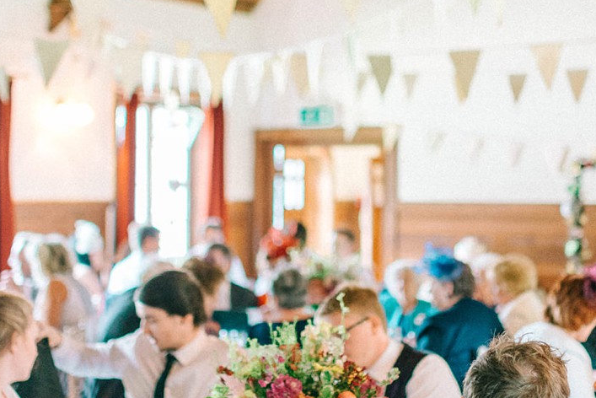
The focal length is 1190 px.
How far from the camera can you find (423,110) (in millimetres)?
11710

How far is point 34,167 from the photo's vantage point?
10610 mm

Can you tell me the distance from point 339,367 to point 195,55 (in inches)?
358

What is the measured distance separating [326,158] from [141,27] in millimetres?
5493

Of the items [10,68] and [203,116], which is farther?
[203,116]

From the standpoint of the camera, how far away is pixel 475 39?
37.4ft

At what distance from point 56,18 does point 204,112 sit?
2114mm

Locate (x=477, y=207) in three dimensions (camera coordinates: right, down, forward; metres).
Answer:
(1.73, 0.08, 11.41)

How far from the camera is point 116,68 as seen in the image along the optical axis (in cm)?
1084

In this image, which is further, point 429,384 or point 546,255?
point 546,255

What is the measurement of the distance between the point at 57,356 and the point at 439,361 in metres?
1.53

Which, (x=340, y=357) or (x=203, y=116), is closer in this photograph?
(x=340, y=357)

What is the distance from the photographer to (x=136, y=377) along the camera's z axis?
3980 mm

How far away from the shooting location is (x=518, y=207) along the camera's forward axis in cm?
1117

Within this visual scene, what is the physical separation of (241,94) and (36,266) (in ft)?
19.7

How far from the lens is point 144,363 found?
3.98m

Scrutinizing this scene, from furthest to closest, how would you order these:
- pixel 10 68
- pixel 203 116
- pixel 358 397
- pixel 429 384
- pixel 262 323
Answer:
1. pixel 203 116
2. pixel 10 68
3. pixel 262 323
4. pixel 429 384
5. pixel 358 397

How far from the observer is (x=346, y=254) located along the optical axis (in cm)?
939

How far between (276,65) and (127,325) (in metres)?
5.88

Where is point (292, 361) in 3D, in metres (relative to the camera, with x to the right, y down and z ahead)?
(-0.01, 0.37, 2.75)

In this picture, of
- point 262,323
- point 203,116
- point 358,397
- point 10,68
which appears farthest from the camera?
point 203,116

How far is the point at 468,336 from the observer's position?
5.04 metres

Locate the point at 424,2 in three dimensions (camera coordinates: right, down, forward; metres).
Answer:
(1.17, -1.82, 10.97)
